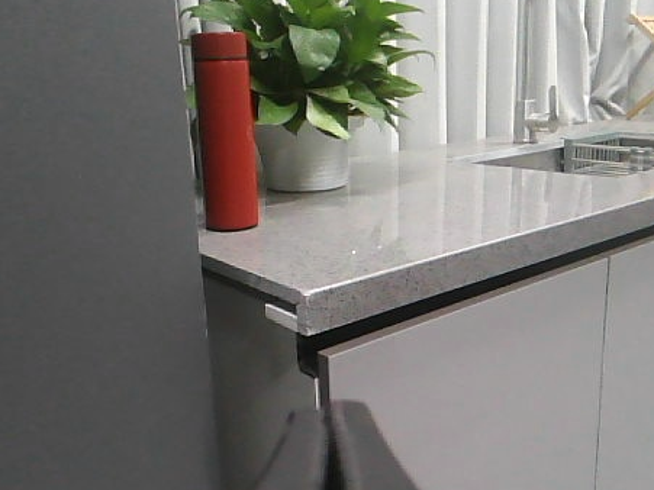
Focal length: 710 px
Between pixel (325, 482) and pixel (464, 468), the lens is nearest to pixel (325, 482).
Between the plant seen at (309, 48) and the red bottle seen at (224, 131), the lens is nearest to the red bottle.
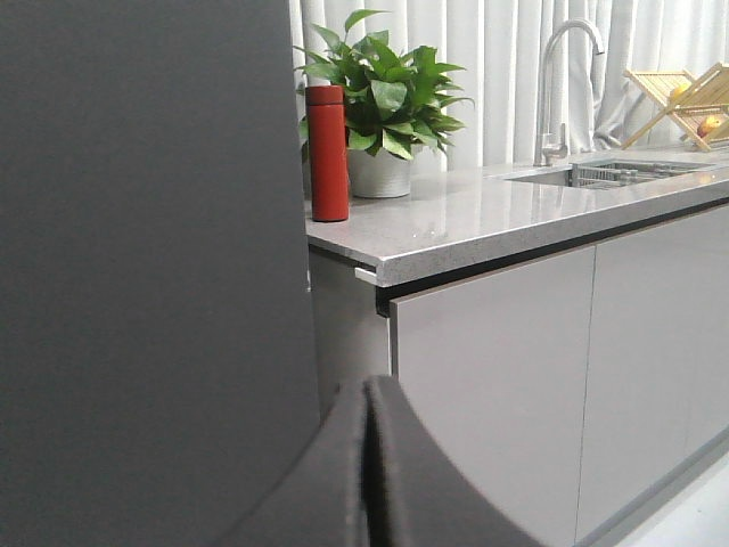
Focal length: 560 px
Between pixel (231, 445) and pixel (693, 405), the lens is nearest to pixel (231, 445).
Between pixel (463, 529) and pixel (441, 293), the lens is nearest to pixel (463, 529).
